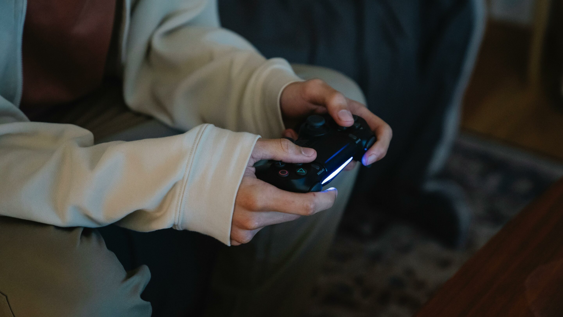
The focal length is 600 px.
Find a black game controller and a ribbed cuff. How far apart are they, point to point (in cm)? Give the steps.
Black game controller: at (327, 154), depth ≈ 65.8 cm
Ribbed cuff: at (214, 182), depth ≈ 60.8 cm
Difference in the image plane ≈ 12.2 cm
Depth difference = 65.8 - 60.8 = 5.0 cm
Total distance = sqrt(difference in the image plane^2 + depth difference^2) = sqrt(12.2^2 + 5.0^2) = 13.2 cm
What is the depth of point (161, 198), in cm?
61.4
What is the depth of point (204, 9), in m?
0.873
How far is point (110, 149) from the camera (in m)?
0.619
